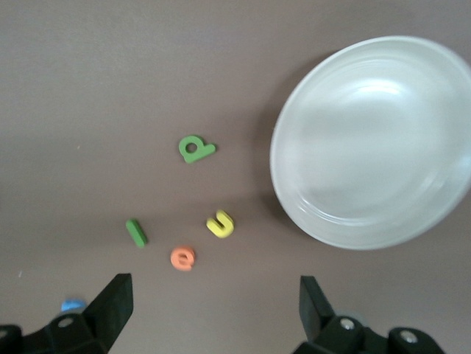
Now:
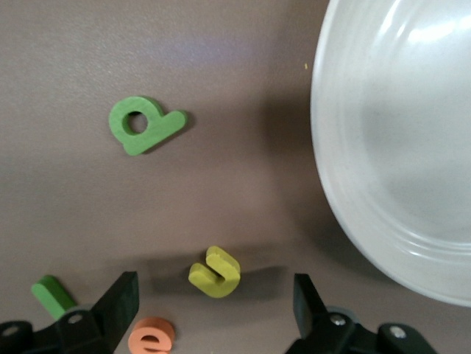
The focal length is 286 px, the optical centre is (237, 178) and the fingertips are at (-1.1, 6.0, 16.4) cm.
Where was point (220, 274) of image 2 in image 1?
[223, 224]
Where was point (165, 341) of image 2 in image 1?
[190, 258]
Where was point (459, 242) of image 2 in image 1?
[344, 218]
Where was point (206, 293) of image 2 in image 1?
[215, 234]
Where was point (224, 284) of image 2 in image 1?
[225, 230]
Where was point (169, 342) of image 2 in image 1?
[192, 259]
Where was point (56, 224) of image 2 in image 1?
[143, 192]
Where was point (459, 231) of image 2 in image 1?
[345, 213]
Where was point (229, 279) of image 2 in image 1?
[227, 228]
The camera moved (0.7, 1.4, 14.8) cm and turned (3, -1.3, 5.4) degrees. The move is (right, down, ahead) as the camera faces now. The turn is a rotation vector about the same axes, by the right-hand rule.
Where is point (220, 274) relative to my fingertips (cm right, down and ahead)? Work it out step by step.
Match in image 1: (223, 224)
Lens distortion: small
Without the rotation = (223, 224) rotated by (-3, 1.3, -5.4) degrees = (235, 240)
Shift in y = 240 − 274 = -34 px
Pixels from centre = 240 − 178 = 62 px
Depth = (focal length × move down − pixels from centre × move ahead) / shift = (286 × 1.4 − 62 × 14.8) / (-34) = (400.4 − 917.6) / (-34) = -517.2 / (-34) = 15.2 cm
Right of the camera = (x − centre x) × depth / focal length = (220 − 237) × 15.2 / 286 = -0.9 cm
Down from the camera = (y − centre y) × depth / focal length = (274 − 178) × 15.2 / 286 = 5.1 cm
From the fingertips = (right, down, depth) − fingertips = (-0.9, 5.1, 15.2) − (-1.1, 6.0, 16.4) = (0.2, -0.9, -1.2) cm
Is that point where the fingertips would close? yes
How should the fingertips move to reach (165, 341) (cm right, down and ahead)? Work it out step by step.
Match in image 1: (190, 258)
Lens distortion: small
Without the rotation = (190, 258) rotated by (-3, 1.3, -5.4) degrees = (204, 278)
Shift in y = 278 − 341 = -63 px
Pixels from centre = 278 − 178 = 100 px
Depth = (focal length × move down − pixels from centre × move ahead) / shift = (286 × 1.4 − 100 × 14.8) / (-63) = (400.4 − 1480) / (-63) = -1079.6 / (-63) = 17.1 cm
Right of the camera = (x − centre x) × depth / focal length = (165 − 237) × 17.1 / 286 = -4.3 cm
Down from the camera = (y − centre y) × depth / focal length = (341 − 178) × 17.1 / 286 = 9.7 cm
From the fingertips = (right, down, depth) − fingertips = (-4.3, 9.7, 17.1) − (-1.1, 6.0, 16.4) = (-3.2, 3.7, 0.7) cm
Is that point where the fingertips would close? no
